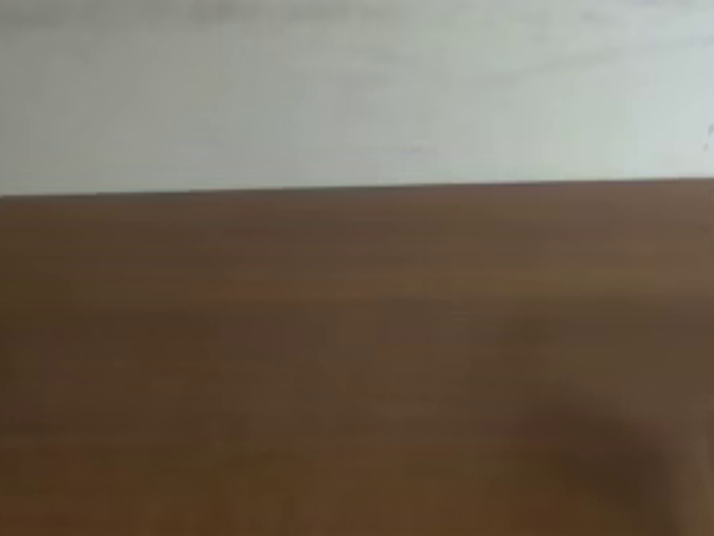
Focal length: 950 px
(1) How distant is point <51, 310> from point <630, 278> (millimeters)? No need to be exact. Don't use digits.
Solution: Three hundred thirteen millimetres
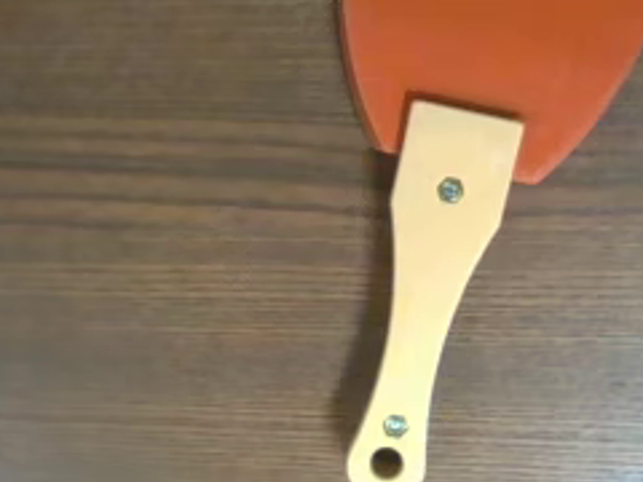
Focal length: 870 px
(2) How distant is point <25, 70> from point <103, 349> (millimeters)? No need to be exact. Don't use digits.
Solution: Ninety-seven millimetres
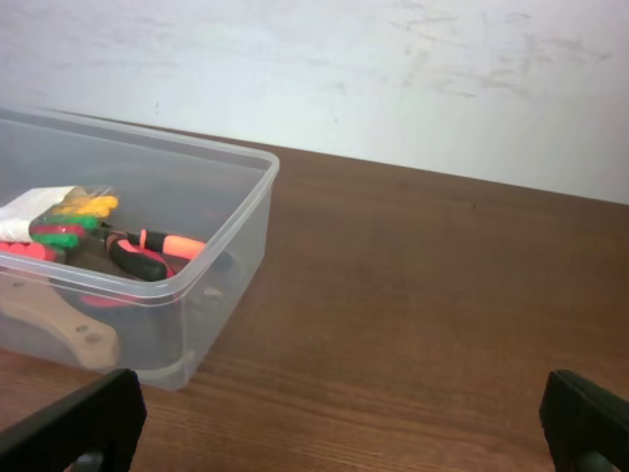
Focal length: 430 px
(3) How distant is point <106, 437> from point <29, 37> (millimeters)? No need to be exact. Don't use digits.
Solution: Seven hundred twenty-five millimetres
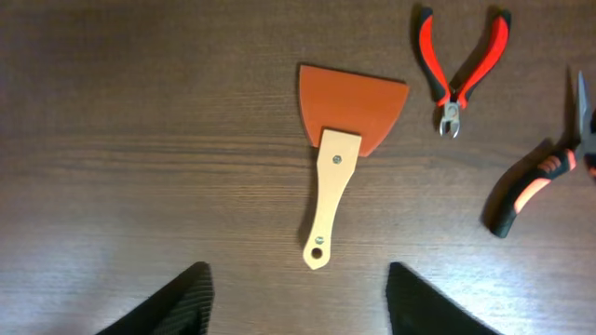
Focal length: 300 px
(4) How distant is the scraper @ <337, 158> from point <438, 182> (millimeters)? No need to be exact. Don't use digits.
Solution: Ninety-seven millimetres
